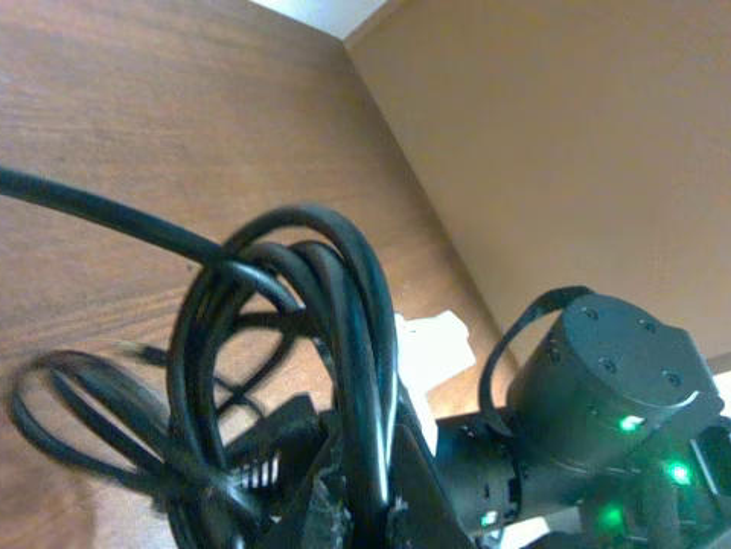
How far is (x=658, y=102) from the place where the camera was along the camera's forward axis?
767 mm

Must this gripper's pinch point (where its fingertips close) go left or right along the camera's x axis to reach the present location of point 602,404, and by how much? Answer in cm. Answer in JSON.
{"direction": "right", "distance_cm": 9.0}

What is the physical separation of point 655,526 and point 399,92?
0.867 metres

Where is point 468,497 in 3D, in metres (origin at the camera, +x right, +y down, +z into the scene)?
(0.046, 0.099, 0.218)

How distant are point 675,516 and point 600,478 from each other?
3.6 cm

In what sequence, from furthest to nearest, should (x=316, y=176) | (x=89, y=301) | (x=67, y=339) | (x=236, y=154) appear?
1. (x=316, y=176)
2. (x=236, y=154)
3. (x=89, y=301)
4. (x=67, y=339)

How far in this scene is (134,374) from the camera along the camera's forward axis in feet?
1.108

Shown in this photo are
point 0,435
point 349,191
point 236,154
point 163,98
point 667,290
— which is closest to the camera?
point 0,435

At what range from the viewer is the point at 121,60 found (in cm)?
46.4

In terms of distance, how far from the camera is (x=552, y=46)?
820 millimetres

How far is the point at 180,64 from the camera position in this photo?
0.531 m

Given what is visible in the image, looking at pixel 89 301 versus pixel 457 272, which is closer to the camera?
pixel 89 301

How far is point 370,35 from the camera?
3.127 ft

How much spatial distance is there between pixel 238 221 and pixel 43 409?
25.0cm

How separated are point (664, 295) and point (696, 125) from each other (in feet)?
0.903

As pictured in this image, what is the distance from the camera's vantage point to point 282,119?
0.651 metres

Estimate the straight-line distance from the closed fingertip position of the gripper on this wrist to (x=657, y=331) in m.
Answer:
0.165

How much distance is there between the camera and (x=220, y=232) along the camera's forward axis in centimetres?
46.3

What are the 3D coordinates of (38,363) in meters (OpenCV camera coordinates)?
(-0.192, 0.053, 0.295)

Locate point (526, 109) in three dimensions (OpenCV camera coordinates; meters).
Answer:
(0.282, -0.289, 0.857)

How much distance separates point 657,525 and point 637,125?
0.735 meters

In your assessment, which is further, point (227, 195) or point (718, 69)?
point (718, 69)

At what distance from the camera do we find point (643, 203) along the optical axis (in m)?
0.804

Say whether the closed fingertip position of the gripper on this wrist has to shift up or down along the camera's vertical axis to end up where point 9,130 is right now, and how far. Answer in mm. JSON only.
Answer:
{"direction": "up", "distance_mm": 134}

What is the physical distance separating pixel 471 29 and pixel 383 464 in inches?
37.05

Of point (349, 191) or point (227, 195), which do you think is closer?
point (227, 195)

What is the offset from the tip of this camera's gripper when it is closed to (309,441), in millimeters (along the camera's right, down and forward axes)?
(-27, 40, 125)
